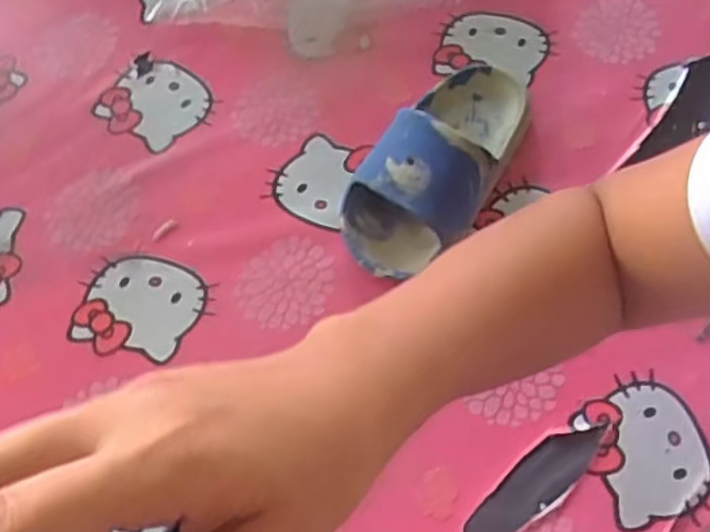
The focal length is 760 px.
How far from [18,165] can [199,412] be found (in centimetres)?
43.9

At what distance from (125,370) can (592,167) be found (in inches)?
13.61

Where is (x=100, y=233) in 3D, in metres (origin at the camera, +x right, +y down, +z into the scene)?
(-0.178, -0.023, 0.549)

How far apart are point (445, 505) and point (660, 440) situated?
134 mm

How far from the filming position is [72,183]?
57.1cm

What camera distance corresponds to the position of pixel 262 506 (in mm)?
206

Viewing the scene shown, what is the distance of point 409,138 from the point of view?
48.8cm

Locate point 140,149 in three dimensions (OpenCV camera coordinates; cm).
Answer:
(-15.9, -8.7, 57.6)

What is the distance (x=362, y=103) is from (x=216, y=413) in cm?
40.7

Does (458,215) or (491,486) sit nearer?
(491,486)

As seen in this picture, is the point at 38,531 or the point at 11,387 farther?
the point at 11,387

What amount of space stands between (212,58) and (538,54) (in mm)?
252

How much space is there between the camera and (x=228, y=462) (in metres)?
0.202

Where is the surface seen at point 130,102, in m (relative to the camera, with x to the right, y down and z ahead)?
(-0.172, -0.126, 0.598)

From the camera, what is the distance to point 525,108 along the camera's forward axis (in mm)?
539

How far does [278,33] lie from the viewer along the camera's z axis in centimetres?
60.8

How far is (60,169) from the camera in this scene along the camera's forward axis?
577 mm

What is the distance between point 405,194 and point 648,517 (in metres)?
0.241

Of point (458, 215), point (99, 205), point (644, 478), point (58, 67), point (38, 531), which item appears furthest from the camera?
point (58, 67)

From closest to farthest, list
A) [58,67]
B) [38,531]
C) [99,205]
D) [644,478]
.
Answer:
[38,531], [644,478], [99,205], [58,67]

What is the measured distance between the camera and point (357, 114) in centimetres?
57.4

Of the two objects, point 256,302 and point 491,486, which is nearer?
point 491,486

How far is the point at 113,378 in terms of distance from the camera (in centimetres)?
49.7
